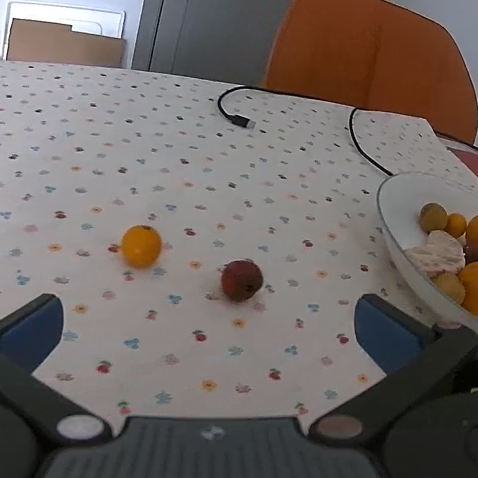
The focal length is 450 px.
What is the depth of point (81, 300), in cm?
23.4
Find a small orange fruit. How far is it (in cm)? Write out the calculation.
Location: (141, 245)
Edges: (126, 261), (156, 231)
Size in pixels = sqrt((156 - 126)^2 + (261 - 231)^2) = 42 px
Actual size: about 2.6 cm
Distance from the camera = focal length * actual size / size in pixels = 450 * 2.6 / 42 = 27.9 cm
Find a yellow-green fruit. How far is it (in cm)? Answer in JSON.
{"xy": [431, 218], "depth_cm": 36.2}
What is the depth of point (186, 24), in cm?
163.3
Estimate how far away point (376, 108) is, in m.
0.82
